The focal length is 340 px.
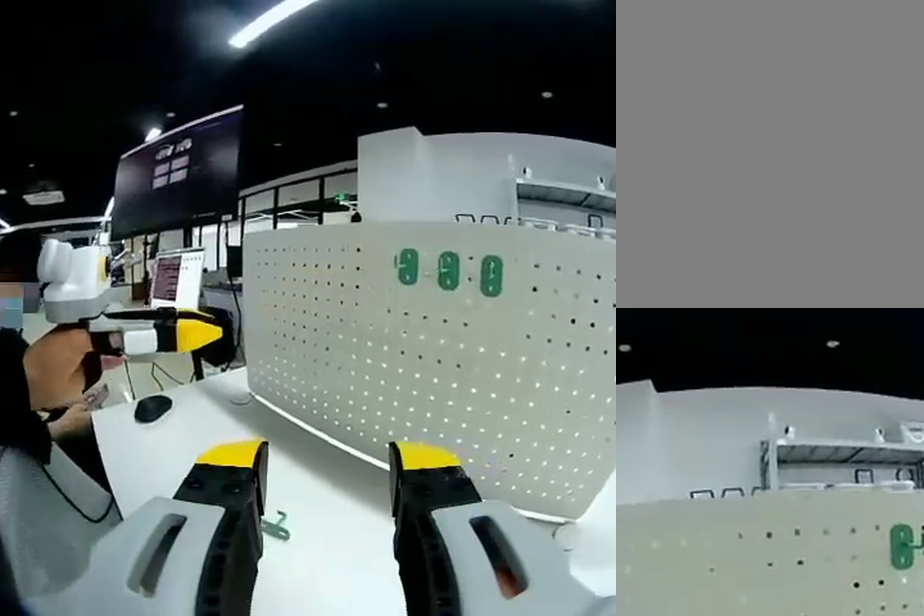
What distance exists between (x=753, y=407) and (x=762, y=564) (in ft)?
9.184

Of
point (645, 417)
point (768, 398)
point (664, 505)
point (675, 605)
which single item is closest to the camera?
point (675, 605)

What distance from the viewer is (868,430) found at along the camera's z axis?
309.3cm

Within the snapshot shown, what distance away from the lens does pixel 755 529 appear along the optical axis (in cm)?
29.4

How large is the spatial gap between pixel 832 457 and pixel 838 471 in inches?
11.04

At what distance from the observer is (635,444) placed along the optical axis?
2733mm

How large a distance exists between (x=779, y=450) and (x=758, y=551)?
2206 mm

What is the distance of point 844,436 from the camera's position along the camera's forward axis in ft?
9.998

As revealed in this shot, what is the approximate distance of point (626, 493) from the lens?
102.18 inches

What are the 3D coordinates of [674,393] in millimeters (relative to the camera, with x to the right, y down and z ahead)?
(-873, -658, 2971)

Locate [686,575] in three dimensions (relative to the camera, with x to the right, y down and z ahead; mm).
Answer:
(-75, 94, 279)

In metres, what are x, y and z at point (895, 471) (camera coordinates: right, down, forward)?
(1.196, 0.061, 3.102)

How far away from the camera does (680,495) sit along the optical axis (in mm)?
2726

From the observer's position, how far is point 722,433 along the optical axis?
9.599ft

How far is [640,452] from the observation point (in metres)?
2.725

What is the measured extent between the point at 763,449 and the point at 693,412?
0.718 meters

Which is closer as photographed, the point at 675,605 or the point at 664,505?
the point at 675,605

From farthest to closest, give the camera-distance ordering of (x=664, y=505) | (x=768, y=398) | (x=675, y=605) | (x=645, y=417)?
(x=768, y=398) → (x=645, y=417) → (x=664, y=505) → (x=675, y=605)

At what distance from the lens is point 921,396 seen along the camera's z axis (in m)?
3.222

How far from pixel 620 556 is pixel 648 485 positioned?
2.527 meters

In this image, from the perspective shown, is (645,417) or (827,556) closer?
(827,556)

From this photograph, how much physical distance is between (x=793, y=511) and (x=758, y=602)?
8.7 cm
